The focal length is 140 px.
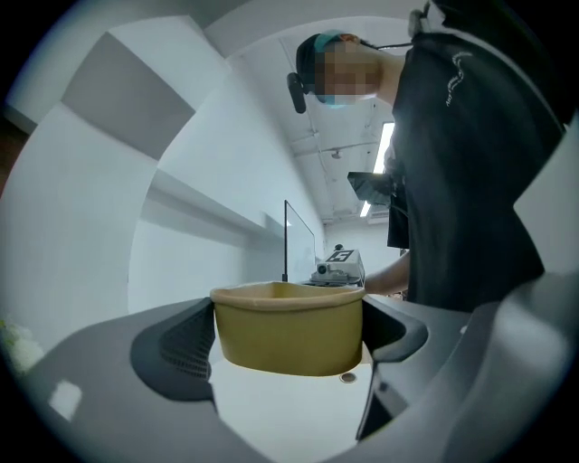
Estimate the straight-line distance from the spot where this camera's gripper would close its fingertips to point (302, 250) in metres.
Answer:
1.271

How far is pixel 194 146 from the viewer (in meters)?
0.443

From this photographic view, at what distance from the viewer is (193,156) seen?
1.463ft

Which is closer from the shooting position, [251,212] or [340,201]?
[251,212]

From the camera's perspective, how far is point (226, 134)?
0.616 meters

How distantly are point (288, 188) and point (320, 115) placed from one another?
1295 mm

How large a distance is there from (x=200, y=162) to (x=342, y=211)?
12.481ft

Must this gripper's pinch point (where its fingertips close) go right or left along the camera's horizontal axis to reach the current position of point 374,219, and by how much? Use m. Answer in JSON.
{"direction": "right", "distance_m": 2.488}

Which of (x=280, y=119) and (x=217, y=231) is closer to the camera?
(x=217, y=231)

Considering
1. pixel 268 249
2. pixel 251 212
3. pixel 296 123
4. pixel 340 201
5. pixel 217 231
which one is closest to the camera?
pixel 217 231

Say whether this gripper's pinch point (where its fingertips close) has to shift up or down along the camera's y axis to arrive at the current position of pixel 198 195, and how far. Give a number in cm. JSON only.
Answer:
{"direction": "up", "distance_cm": 20.6}

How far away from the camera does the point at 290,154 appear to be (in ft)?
5.422

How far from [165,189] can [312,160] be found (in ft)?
7.690

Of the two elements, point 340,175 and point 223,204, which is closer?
point 223,204

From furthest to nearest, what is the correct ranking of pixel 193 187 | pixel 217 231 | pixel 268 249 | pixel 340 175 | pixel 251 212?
pixel 340 175 → pixel 268 249 → pixel 251 212 → pixel 217 231 → pixel 193 187

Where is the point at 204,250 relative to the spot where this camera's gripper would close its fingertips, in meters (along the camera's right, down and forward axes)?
(-0.451, 0.053, 0.546)

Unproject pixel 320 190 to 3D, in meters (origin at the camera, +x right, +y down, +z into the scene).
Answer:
(0.750, -0.904, 2.976)

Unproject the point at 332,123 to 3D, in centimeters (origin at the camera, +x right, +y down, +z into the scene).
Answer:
(67.9, -161.9, 170.1)

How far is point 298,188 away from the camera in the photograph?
1884mm

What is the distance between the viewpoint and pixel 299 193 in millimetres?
1892

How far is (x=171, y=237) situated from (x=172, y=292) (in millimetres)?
248

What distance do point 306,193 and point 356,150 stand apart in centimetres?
125.1

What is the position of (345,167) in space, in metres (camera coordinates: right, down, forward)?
(1.149, -1.250, 2.470)

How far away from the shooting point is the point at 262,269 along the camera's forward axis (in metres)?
1.182

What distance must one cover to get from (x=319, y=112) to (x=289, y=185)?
1238mm

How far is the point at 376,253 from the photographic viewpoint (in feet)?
10.782

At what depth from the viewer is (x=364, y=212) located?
11.702ft
